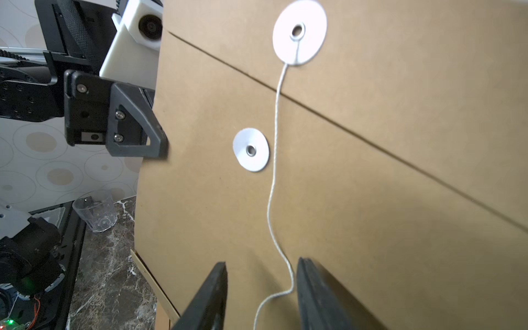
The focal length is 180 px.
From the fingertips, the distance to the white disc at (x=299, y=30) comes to 4.3 in.
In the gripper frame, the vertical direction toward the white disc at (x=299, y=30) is up.
